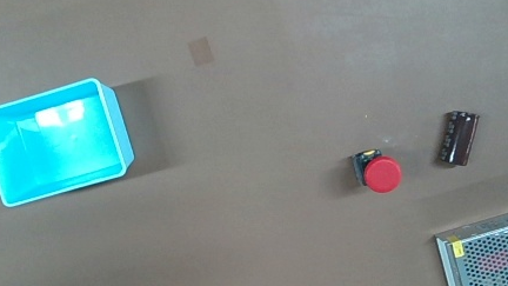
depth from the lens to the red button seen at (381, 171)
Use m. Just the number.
0.479
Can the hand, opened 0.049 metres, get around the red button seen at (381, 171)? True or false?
True.
